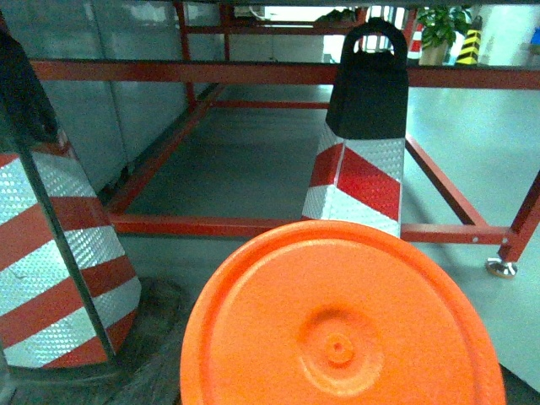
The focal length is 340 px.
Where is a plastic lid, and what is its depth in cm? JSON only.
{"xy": [342, 324], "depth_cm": 6.8}
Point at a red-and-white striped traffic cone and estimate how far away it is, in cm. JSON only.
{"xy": [359, 136], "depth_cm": 49.1}
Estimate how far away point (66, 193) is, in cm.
53.1
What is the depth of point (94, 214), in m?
0.60
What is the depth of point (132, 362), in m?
0.66
